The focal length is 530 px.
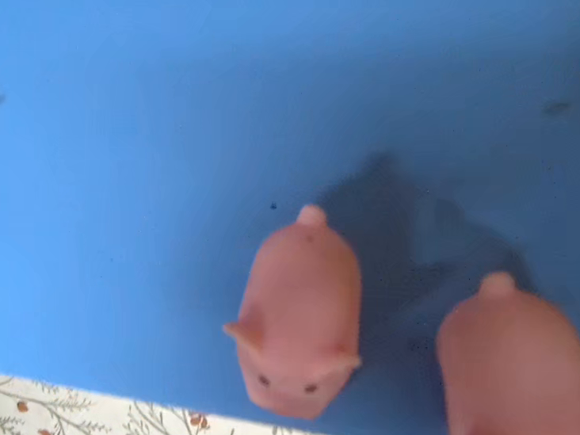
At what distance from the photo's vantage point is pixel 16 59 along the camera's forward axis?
19.0cm

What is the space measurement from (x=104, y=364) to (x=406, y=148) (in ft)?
0.358

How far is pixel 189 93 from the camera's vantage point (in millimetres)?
179

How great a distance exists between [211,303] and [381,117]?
0.241ft

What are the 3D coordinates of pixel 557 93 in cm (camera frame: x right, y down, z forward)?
(7.1, -3.2, 16.7)

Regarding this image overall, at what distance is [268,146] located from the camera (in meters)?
0.171

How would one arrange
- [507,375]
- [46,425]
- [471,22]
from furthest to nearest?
[46,425] > [471,22] > [507,375]

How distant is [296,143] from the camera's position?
17.0cm

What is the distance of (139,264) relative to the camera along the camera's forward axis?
163mm

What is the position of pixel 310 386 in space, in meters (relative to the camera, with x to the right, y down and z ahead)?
(0.004, 0.038, 0.130)

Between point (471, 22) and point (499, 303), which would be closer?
point (499, 303)

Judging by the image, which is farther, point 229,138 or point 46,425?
point 46,425

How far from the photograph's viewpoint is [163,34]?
0.186 meters

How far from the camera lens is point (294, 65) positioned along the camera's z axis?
0.178 metres

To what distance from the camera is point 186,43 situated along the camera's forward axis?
18.4cm

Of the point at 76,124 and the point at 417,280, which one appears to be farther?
the point at 76,124

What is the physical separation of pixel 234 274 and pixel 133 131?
2.34 inches

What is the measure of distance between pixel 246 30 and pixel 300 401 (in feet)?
0.376

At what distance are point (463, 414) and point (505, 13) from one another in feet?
0.363

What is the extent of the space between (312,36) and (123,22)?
0.069m

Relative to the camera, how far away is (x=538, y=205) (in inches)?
6.27

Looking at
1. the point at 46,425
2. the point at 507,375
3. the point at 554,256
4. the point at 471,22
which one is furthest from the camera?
the point at 46,425

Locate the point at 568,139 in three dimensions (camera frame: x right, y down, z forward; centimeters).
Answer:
(7.2, -1.9, 16.4)
